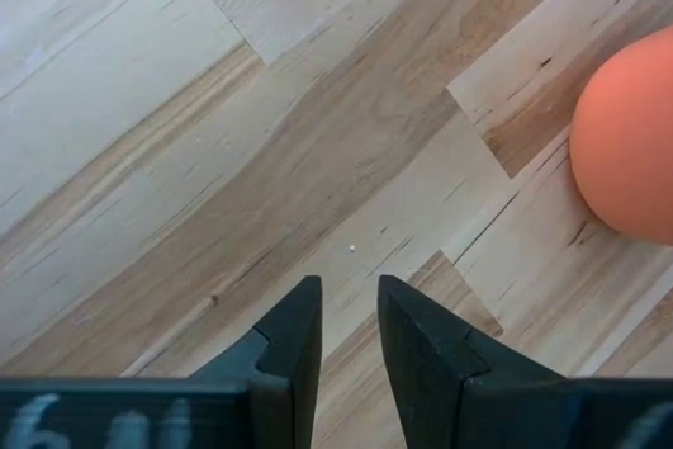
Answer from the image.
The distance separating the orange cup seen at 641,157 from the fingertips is 10 centimeters.
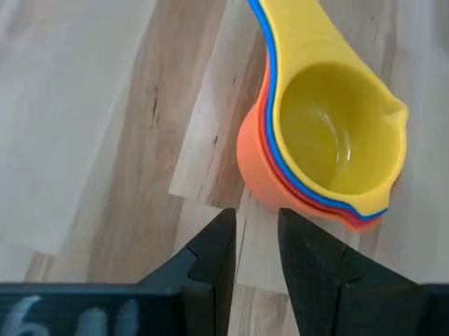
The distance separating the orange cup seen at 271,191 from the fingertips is 4 centimeters.
